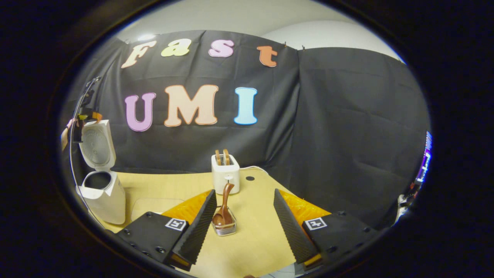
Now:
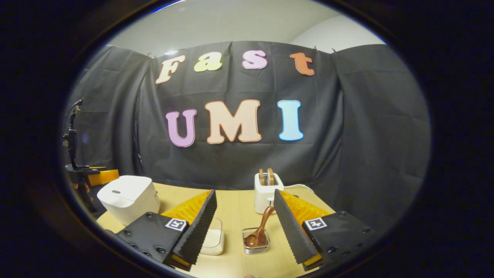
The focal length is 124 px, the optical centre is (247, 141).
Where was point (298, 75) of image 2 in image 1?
[259, 65]
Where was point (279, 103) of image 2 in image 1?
[237, 90]
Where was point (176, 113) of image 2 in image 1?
[136, 97]
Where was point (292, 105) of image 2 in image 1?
[249, 92]
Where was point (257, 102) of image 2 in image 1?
[215, 88]
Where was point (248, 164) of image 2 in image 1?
[203, 147]
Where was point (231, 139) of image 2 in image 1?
[188, 122]
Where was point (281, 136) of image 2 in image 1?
[235, 119]
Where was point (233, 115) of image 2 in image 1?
[191, 98]
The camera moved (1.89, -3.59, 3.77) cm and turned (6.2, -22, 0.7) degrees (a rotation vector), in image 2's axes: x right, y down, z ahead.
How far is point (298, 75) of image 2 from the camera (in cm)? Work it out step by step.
In image 1: (259, 65)
Lens distortion: too large to triangulate
Depth by eye: about 77.3 cm
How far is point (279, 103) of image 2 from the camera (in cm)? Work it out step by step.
In image 1: (237, 90)
Lens distortion: too large to triangulate
Depth by eye: about 78.8 cm
